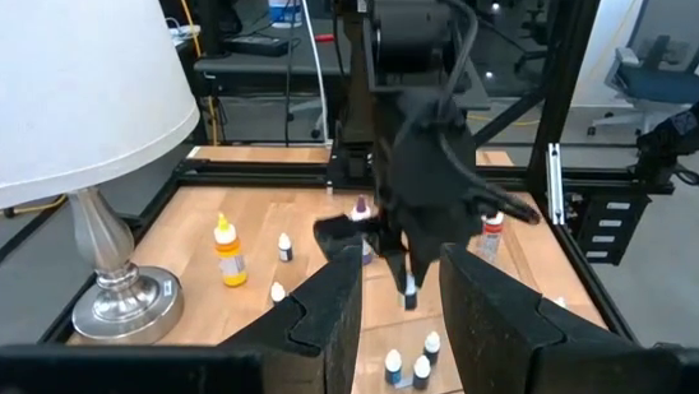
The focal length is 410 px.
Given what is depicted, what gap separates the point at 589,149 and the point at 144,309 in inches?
131.02

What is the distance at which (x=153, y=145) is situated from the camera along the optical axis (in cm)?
37.1

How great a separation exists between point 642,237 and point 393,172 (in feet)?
8.332

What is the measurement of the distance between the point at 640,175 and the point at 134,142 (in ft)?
3.072

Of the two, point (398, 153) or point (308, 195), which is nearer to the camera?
point (398, 153)

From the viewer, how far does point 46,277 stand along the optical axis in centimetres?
198.7

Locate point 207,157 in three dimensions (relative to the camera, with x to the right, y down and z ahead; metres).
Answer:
(-0.327, -0.091, 0.966)

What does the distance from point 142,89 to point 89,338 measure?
13.23 inches

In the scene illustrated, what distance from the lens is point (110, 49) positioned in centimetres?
33.2

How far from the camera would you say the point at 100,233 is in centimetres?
47.0

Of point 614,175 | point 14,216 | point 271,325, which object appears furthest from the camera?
point 14,216

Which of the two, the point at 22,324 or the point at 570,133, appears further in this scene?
the point at 570,133

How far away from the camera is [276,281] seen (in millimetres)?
636

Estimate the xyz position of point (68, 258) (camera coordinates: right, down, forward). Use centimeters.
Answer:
(-140.1, 30.5, 210.6)

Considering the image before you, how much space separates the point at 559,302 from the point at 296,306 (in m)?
0.619

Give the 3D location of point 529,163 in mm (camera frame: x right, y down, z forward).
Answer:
(374, -69, 839)

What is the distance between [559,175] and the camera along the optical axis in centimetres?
77.1

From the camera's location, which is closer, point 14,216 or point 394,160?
point 394,160

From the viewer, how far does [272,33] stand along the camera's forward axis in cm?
132.5

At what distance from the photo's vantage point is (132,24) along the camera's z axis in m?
0.346

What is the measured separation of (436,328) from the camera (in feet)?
1.828

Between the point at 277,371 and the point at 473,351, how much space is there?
0.057m

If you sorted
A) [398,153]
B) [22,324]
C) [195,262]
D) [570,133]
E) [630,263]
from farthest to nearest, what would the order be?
[570,133], [630,263], [22,324], [195,262], [398,153]
